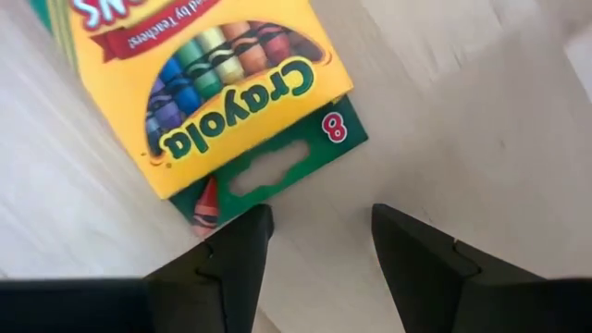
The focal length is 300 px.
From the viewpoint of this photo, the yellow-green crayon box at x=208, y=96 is 0.09m away.
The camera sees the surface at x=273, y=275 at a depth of 0.11m.
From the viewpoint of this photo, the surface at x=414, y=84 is 0.10m away.
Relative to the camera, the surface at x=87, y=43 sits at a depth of 0.09m.
